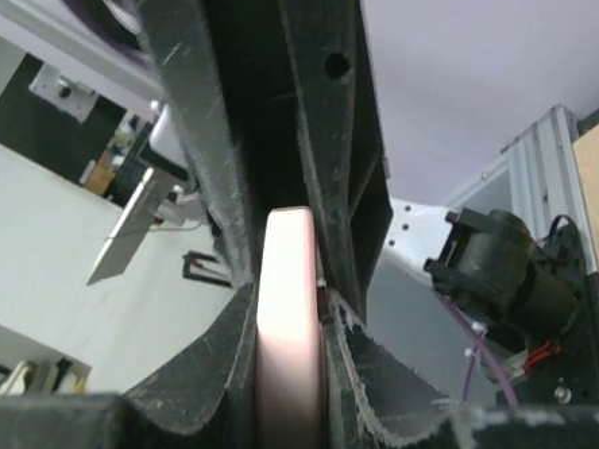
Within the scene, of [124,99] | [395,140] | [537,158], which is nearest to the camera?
[537,158]

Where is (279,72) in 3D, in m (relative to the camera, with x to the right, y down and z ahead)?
(-0.006, -0.049, 0.187)

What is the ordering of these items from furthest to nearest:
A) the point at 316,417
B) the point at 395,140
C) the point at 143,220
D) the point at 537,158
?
the point at 143,220 → the point at 395,140 → the point at 537,158 → the point at 316,417

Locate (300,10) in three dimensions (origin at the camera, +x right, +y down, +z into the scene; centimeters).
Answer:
(0.0, -6.2, 16.8)

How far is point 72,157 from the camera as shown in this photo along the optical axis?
1.197 metres

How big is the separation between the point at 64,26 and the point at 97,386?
6.997 ft

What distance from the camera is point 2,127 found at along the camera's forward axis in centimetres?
114.1

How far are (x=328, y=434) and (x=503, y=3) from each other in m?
0.659

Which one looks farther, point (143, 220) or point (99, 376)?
point (99, 376)

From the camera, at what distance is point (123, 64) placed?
76.1cm

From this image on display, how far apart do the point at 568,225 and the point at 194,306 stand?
258.8 centimetres

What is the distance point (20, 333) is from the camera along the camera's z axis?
8.135ft

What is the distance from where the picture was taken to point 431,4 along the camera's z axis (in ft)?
2.193

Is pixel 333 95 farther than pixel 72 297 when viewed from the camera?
No

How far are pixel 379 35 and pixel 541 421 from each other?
0.725m

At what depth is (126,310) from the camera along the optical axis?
9.191 feet

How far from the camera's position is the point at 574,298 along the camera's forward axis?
0.530 meters

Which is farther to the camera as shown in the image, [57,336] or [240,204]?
[57,336]

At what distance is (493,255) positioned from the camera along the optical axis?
483 mm

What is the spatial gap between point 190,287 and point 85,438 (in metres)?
3.099

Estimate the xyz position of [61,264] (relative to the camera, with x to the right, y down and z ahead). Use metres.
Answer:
(-1.119, 0.189, 2.737)

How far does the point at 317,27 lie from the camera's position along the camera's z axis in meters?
0.169

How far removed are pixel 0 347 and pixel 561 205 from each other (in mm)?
2548
